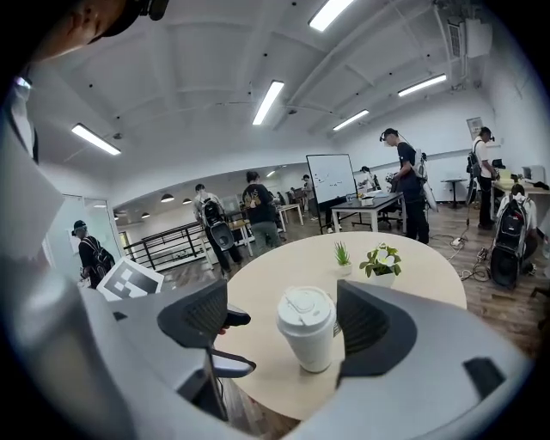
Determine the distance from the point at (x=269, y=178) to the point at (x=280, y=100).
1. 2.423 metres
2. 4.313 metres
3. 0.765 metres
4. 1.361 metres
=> 1
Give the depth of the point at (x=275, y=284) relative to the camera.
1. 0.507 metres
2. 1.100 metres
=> 1
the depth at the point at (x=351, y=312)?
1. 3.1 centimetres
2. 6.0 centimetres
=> 2
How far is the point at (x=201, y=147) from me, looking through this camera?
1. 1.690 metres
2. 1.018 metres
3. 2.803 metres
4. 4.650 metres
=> 3
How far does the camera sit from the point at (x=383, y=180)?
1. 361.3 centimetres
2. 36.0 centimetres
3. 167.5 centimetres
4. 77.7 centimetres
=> 1
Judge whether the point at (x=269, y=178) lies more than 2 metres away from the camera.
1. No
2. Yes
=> 2
